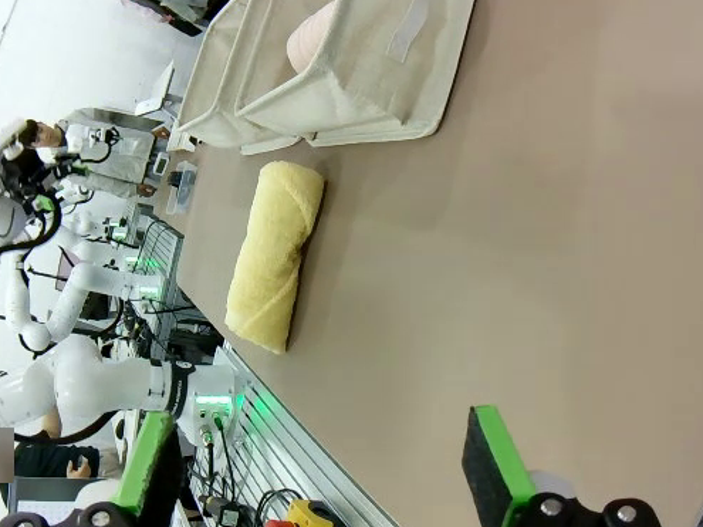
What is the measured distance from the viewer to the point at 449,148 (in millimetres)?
437

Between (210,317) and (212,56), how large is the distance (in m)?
0.48

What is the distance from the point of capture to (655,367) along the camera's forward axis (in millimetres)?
247

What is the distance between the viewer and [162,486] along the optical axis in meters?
0.11

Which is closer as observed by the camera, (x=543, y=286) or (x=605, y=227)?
(x=605, y=227)

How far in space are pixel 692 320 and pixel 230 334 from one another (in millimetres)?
680

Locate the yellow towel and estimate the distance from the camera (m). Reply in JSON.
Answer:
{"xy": [276, 257], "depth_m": 0.584}

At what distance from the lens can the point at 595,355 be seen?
28.2 cm

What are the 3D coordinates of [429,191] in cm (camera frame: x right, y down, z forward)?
(6.9, -6.4, 44.9)

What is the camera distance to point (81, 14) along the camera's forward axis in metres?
4.16

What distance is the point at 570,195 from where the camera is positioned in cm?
32.3

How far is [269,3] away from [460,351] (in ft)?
1.73

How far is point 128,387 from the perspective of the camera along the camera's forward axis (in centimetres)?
96.3

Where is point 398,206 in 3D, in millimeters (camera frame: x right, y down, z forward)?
(44, -54, 484)

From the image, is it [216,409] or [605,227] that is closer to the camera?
[605,227]

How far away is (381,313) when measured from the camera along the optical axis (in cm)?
47.2

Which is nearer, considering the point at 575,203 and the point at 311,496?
the point at 575,203

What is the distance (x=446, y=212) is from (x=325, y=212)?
21.3cm
